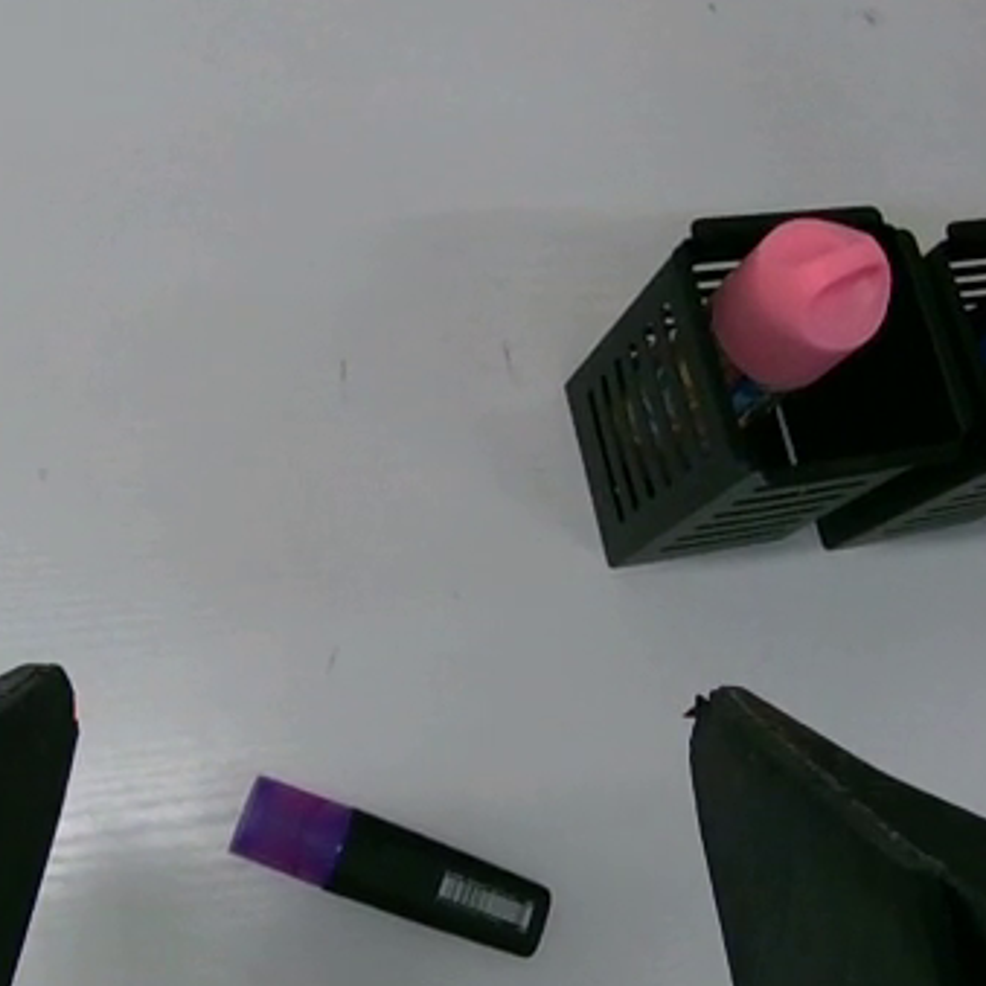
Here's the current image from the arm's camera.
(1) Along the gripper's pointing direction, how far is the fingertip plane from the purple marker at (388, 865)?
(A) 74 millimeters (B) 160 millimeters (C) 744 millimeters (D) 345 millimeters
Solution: (A)
